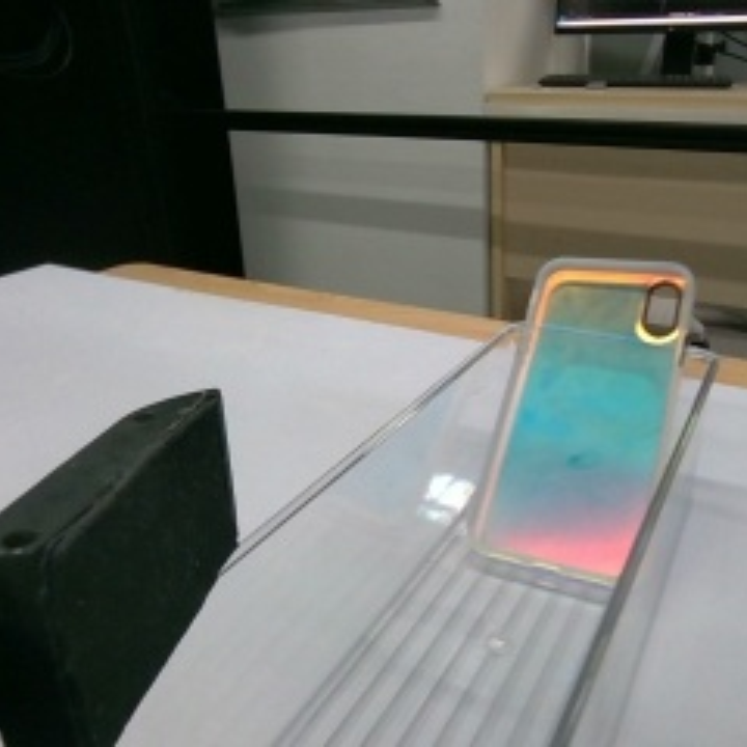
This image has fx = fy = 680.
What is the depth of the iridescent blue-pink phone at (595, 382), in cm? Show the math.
Real span ~ 14.4 cm
Endpoints: (544, 567), (630, 261)
Apparent span = sqrt((630 - 544)**2 + (567 - 261)**2) = 318 px
Depth = focal length * real span / apparent span = 680 * 14.4 / 318 = 30.8 cm
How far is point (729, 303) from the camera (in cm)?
145.4
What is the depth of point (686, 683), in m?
0.22
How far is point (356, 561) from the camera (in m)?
0.23
